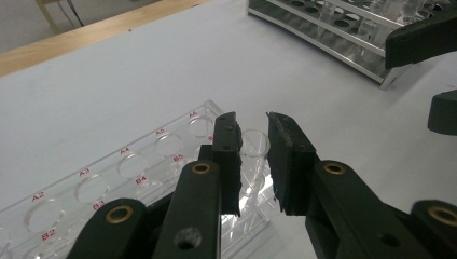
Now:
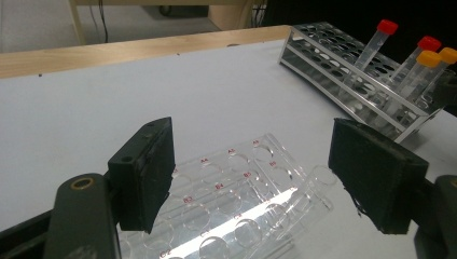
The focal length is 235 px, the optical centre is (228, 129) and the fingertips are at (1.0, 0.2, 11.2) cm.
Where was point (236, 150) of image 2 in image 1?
[167, 130]
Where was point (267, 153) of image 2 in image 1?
[208, 125]
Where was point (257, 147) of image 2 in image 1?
[196, 119]
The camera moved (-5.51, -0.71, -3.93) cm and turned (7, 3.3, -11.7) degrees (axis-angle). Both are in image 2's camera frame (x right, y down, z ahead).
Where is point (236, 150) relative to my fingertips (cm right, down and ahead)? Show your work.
Match in image 1: (167, 130)
Lens distortion: small
Corrected for the turn = (167, 130) rotated by (-7, -3.3, 11.7) degrees = (150, 145)
Disparity in x = 150 - 236 = -86 px
Pixels from centre = 150 - 228 = -78 px
Depth = (focal length * move right - pixels from centre * move ahead) / disparity = (235 * (-5.51) - (-78) * (-3.93)) / (-86) = (-1294.85 - 306.54) / (-86) = -1601.39 / (-86) = 18.6 cm
Right of the camera = (x - centre x) * depth / focal length = (236 - 228) * 18.6 / 235 = 0.6 cm
Down from the camera = (y - centre y) * depth / focal length = (150 - 129) * 18.6 / 235 = 1.7 cm
From the fingertips = (right, down, depth) - fingertips = (0.6, 1.7, 18.6) - (1.0, 0.2, 11.2) = (-0.4, 1.5, 7.4) cm
Between the fingers? no
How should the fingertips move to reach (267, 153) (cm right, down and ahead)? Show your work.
Match in image 1: (208, 125)
Lens distortion: small
Corrected for the turn = (208, 125) rotated by (-7, -3.3, 11.7) degrees = (193, 148)
Disparity in x = 193 - 267 = -74 px
Pixels from centre = 193 - 228 = -35 px
Depth = (focal length * move right - pixels from centre * move ahead) / disparity = (235 * (-5.51) - (-35) * (-3.93)) / (-74) = (-1294.85 - 137.55) / (-74) = -1432.4 / (-74) = 19.4 cm
Right of the camera = (x - centre x) * depth / focal length = (267 - 228) * 19.4 / 235 = 3.2 cm
Down from the camera = (y - centre y) * depth / focal length = (153 - 129) * 19.4 / 235 = 2.0 cm
From the fingertips = (right, down, depth) - fingertips = (3.2, 2.0, 19.4) - (1.0, 0.2, 11.2) = (2.2, 1.8, 8.2) cm
Between the fingers? no
